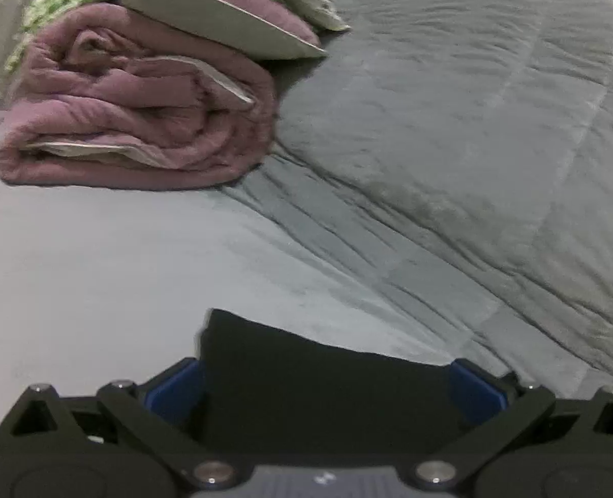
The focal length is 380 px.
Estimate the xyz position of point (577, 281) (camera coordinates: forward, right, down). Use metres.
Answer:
(0.347, 0.300, 0.032)

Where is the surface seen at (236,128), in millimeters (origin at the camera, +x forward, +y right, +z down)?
(662, -128, -219)

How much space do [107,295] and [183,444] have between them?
0.284 meters

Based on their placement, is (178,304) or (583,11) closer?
(178,304)

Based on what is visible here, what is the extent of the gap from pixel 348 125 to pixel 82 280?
0.457m

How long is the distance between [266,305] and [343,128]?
34.9 centimetres

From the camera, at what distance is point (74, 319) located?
0.857 feet

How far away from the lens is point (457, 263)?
0.454 m

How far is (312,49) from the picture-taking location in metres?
0.657

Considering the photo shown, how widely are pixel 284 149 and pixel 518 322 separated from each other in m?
0.495

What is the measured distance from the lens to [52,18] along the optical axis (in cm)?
39.6

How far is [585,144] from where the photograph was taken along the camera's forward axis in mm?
370

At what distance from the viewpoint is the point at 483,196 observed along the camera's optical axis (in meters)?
0.441

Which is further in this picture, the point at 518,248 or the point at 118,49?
the point at 118,49

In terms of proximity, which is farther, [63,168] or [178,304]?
[63,168]

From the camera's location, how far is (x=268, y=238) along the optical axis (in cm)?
55.0

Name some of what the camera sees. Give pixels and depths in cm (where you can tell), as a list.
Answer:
- grey quilted blanket (506,117): 44.6 cm
- purple pillow (226,15): 52.2 cm
- black garment (323,386)
- rolled purple quilt (140,127): 53.8 cm
- grey bed sheet (49,244): 34.0 cm

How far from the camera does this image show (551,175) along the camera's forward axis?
0.391m
